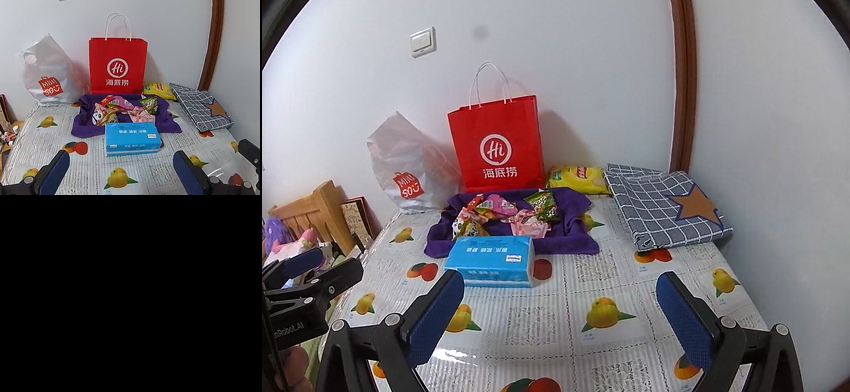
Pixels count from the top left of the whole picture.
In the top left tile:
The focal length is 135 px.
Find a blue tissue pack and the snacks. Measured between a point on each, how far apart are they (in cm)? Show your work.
Blue tissue pack: at (132, 139), depth ~ 36.0 cm
Snacks: at (123, 109), depth ~ 51.6 cm
Offset across the image ~ 9.2 cm
Depth offset = 51.6 - 36.0 = 15.6 cm
Distance = sqrt(offset across the image**2 + depth offset**2) = sqrt(9.2**2 + 15.6**2) = 18.1 cm
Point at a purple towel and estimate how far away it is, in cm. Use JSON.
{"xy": [84, 126], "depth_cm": 41.8}
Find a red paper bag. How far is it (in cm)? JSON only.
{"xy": [118, 65], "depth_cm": 52.3}
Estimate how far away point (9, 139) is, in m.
0.557
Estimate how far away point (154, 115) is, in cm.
53.8
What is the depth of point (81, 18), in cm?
47.8
